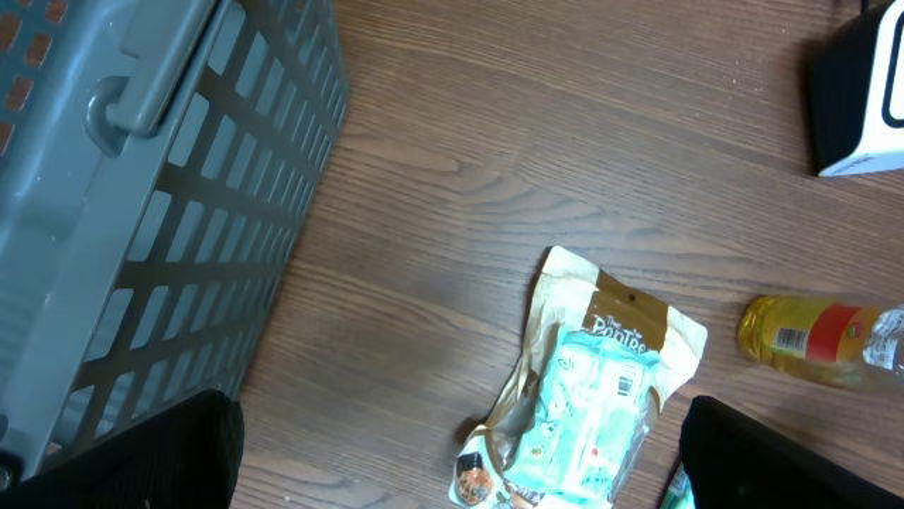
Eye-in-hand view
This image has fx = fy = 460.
**Which direction, right or left, would a robot push the grey basket near <161, 163> to get it to the bottle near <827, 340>?**
right

**Assess: does a 0.1 metres forward motion of the gripper take the fingertips past the bottle? Reply YES or NO.**
NO.

**To place the grey basket near <161, 163> at the bottle, would a person move it down or up in the picture?**
down

**Tell me whether the grey basket near <161, 163> has to head closer to the camera or farther from the camera to reach the bottle.**
farther

